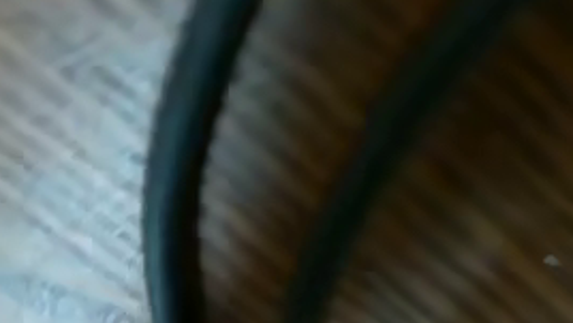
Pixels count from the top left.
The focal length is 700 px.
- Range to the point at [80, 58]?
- 6.0 cm
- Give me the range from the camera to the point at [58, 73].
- 6.1 cm
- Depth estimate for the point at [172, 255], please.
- 7.0 cm
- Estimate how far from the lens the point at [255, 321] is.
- 7.4 cm
